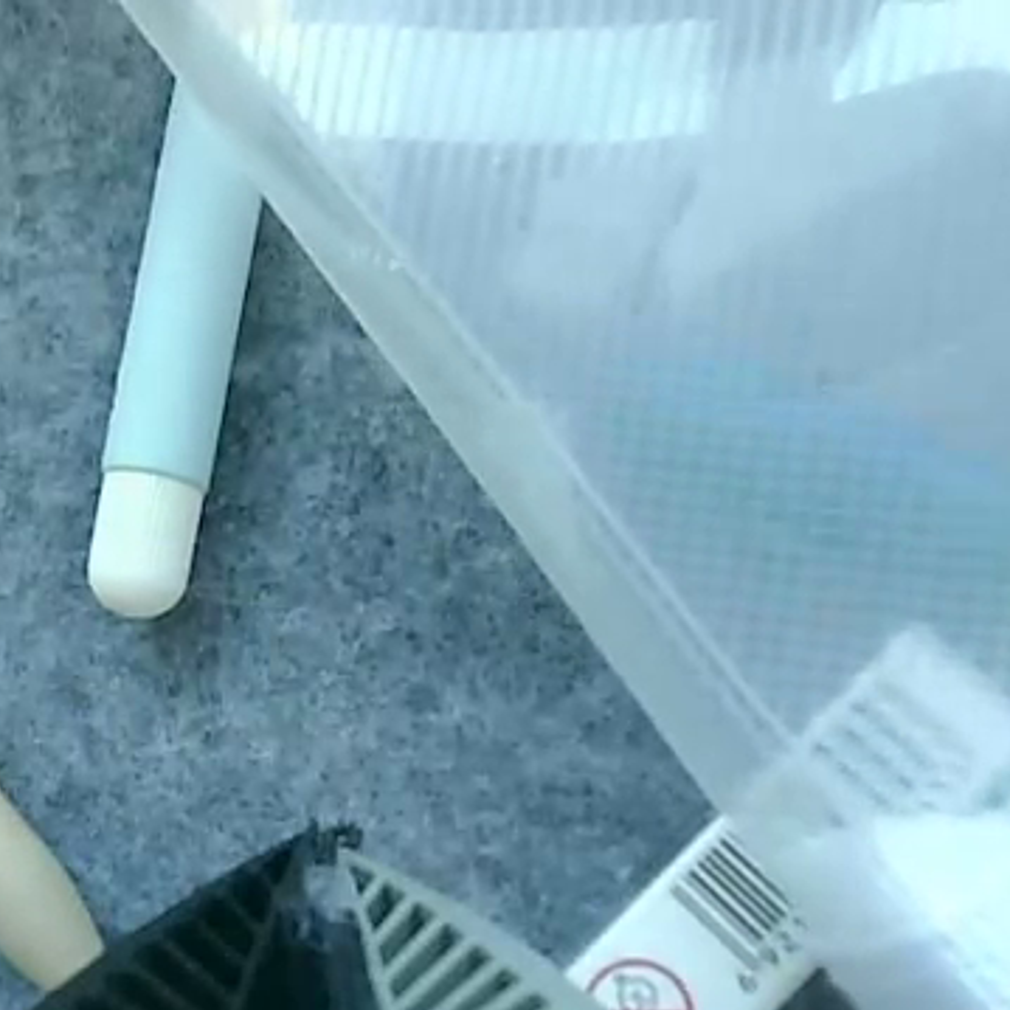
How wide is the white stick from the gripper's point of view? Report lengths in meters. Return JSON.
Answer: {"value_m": 0.012}
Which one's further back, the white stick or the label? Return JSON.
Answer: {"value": "white stick"}
